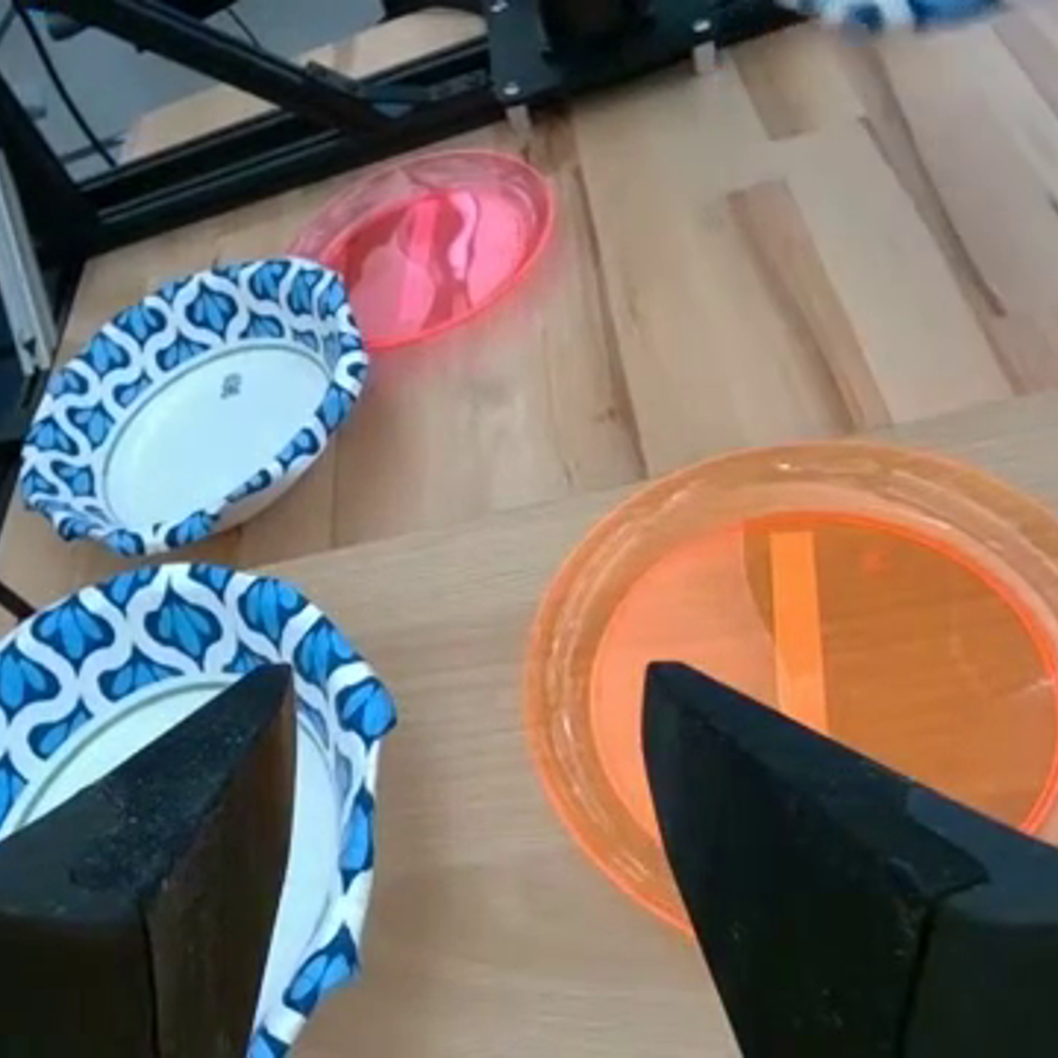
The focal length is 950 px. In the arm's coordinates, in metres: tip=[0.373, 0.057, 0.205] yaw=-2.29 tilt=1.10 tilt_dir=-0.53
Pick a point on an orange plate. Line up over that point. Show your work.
Orange plate: pixel (839, 683)
Where the gripper would land: (671, 1034)
Gap right in the image: about 0.062 m
Gap up in the image: about 0.082 m
Image right, in the arm's axes = (cos(yaw), sin(yaw)) = (cos(-2.29), sin(-2.29)) = (-0.659, -0.752)
Image up, in the arm's axes = (-sin(yaw), cos(yaw)) = (0.752, -0.659)
Move = gap right * image right + gap up * image up = 0.062 * (-0.659, -0.752) + 0.082 * (0.752, -0.659) = (0.021, -0.101) m
Target = tip + move = (0.373, 0.057) + (0.021, -0.101) = (0.394, -0.044) m
Distance to move = sqrt(0.021^2 + (-0.101)^2) = 0.103 m
Lined up before the move (within 0.02 m)? 0.103 >= 0.02, so no
